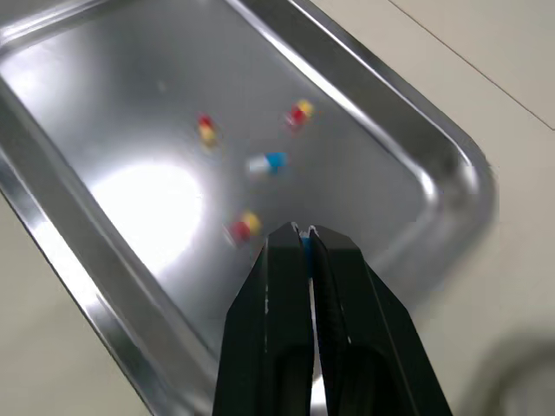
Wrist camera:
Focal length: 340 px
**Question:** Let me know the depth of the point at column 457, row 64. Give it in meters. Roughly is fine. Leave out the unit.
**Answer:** 0.26

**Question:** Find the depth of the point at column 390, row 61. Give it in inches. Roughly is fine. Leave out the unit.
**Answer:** 10

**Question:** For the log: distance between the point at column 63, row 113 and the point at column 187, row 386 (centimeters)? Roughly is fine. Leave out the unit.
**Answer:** 17

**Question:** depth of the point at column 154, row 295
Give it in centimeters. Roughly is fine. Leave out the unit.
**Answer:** 17

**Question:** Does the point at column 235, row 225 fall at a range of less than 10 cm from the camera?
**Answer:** No

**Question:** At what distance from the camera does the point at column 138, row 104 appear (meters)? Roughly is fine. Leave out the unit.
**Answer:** 0.21

